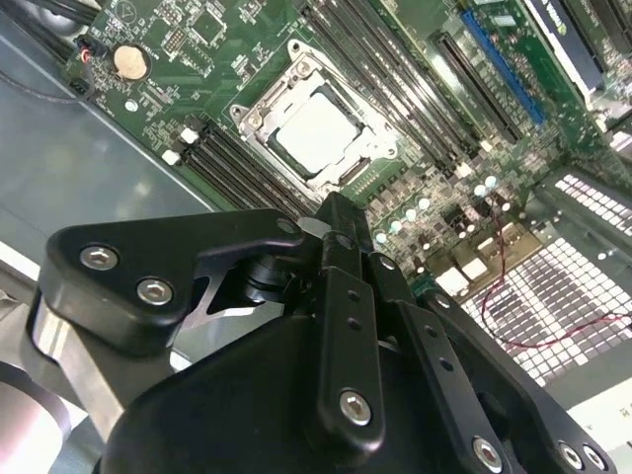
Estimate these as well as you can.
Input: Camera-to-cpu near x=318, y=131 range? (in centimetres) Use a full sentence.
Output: The camera sees the cpu near x=318, y=131 at a depth of 26.5 cm.
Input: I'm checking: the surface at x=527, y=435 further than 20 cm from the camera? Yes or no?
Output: No.
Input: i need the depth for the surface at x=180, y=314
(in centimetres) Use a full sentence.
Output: The photo places the surface at x=180, y=314 at a depth of 7.0 cm.
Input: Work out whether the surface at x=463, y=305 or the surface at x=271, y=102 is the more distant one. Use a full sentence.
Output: As for the surface at x=463, y=305 and the surface at x=271, y=102, the farther away is the surface at x=463, y=305.
